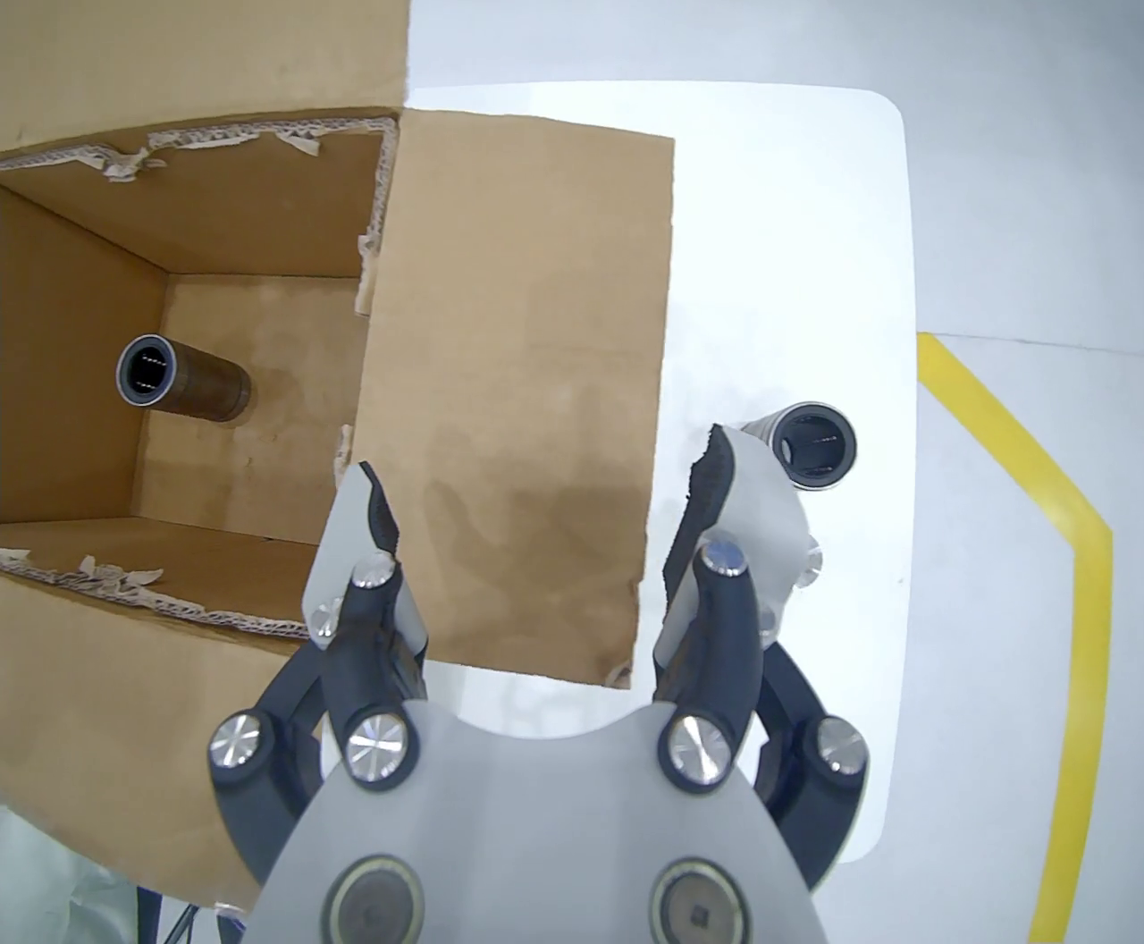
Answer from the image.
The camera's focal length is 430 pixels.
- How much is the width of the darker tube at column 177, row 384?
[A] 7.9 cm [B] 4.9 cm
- B
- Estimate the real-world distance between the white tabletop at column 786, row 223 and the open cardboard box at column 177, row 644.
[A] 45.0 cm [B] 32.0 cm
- A
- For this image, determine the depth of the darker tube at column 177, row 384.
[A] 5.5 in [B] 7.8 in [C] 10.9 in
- C
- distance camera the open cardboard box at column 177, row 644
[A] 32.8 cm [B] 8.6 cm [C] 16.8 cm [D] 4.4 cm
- C
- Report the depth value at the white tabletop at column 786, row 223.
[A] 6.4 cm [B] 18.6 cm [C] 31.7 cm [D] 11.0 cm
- C
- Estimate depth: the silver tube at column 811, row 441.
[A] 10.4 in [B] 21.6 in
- A
